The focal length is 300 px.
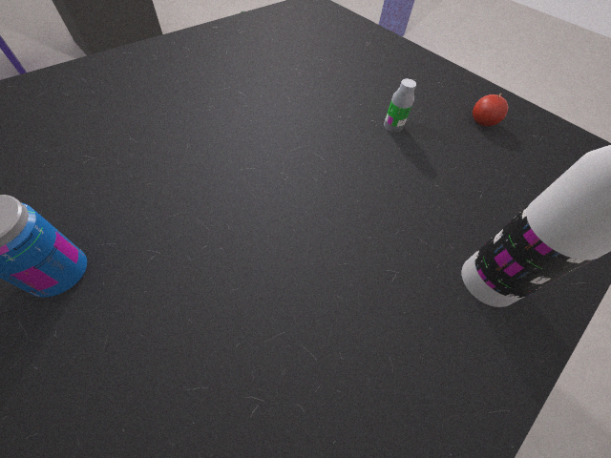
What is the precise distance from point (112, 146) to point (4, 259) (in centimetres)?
32.9

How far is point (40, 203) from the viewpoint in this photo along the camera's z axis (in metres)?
0.506

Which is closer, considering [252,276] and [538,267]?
[538,267]

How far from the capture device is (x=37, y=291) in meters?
0.397

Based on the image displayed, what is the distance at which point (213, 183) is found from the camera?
1.815 ft

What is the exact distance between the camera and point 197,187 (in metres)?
0.546

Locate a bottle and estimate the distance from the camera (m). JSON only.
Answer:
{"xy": [400, 106], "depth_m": 0.616}

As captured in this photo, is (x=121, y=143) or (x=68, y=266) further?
(x=121, y=143)

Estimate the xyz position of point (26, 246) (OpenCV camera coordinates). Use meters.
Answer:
(-0.323, 0.020, 0.343)

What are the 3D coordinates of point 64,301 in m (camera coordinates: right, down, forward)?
(-0.339, 0.103, 0.417)

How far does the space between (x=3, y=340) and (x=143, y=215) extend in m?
0.238

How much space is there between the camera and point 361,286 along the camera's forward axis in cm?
45.7

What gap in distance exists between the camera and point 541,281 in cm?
37.3

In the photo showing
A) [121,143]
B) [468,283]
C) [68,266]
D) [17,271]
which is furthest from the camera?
[121,143]

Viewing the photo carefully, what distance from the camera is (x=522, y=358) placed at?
41.3 centimetres

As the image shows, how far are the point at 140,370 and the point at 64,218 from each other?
30.0 cm

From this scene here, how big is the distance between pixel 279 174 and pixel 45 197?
0.408m

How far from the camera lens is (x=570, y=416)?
116.1cm
